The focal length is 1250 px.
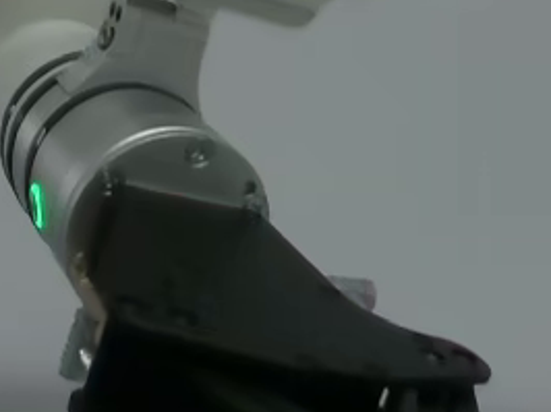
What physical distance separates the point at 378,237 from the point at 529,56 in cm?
15.4

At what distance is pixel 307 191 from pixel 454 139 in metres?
0.103

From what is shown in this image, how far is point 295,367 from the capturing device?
265 mm

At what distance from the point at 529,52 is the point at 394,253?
0.158m

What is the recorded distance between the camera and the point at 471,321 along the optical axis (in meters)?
0.847

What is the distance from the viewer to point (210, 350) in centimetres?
26.2

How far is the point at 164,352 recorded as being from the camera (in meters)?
0.262

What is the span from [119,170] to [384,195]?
0.515m

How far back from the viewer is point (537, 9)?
80.8 cm

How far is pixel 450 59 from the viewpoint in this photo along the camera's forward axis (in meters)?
0.804

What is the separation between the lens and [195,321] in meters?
0.268

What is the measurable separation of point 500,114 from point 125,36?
518 millimetres

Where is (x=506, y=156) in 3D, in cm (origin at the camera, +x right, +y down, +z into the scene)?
(15.3, -3.3, 82.6)

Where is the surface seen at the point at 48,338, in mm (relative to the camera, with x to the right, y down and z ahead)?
(-142, 83, 793)

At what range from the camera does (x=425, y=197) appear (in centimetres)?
82.2

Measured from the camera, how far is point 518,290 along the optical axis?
84.9 cm

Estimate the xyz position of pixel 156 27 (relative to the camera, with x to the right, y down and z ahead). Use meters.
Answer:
(-0.032, -0.048, 0.336)
